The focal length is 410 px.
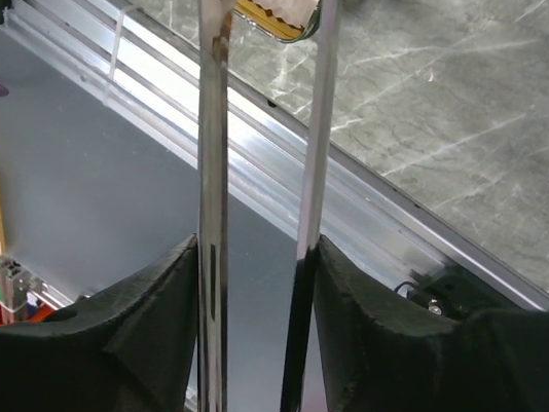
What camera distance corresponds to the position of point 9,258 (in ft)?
2.07

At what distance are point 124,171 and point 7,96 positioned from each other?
5.85 inches

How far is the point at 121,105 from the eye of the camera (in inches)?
13.53

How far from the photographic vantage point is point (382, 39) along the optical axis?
0.23 meters

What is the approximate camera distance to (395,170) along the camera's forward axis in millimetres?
275

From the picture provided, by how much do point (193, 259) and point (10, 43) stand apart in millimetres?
355

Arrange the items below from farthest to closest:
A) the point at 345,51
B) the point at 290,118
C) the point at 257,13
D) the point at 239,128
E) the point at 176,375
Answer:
the point at 239,128
the point at 290,118
the point at 345,51
the point at 257,13
the point at 176,375

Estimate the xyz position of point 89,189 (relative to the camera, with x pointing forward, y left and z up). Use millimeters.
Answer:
(436, 201, 18)

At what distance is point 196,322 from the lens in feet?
0.43

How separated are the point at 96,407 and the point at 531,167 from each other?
255 mm

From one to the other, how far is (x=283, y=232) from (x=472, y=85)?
0.19m

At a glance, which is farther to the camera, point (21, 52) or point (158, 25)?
point (21, 52)

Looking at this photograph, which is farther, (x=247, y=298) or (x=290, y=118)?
(x=247, y=298)

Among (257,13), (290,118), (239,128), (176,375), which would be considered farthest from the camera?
(239,128)

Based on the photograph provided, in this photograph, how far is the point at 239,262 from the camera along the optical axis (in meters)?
0.40

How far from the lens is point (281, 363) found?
47.6 centimetres

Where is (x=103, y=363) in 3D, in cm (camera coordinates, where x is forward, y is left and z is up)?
(6.3, 2.7, -2.5)

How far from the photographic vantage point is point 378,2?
219mm

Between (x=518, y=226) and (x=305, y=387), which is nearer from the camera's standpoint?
(x=518, y=226)

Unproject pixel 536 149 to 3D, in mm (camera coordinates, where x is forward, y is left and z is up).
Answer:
(230, -150, 33)

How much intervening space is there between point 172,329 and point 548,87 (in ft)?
0.73

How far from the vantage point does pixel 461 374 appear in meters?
0.04

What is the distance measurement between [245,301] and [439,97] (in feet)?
0.95
